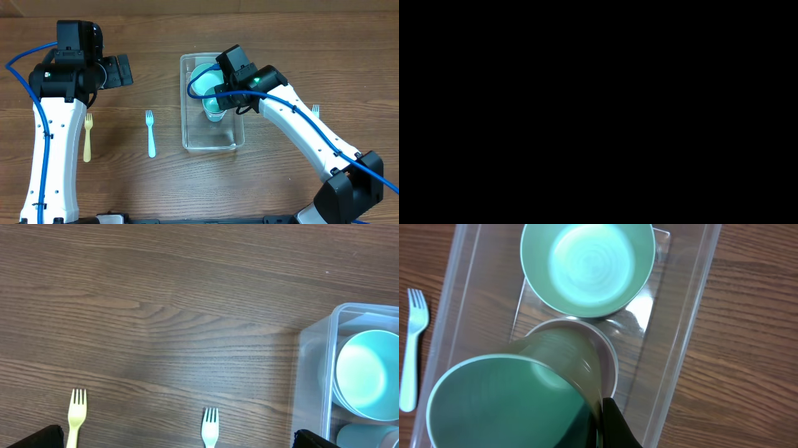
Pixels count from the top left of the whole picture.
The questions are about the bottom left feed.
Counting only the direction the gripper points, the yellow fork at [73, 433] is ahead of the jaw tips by 18 cm.
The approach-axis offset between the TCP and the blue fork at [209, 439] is 18 cm.
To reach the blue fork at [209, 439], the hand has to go right.
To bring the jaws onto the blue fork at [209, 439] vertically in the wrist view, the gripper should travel 19 cm down.
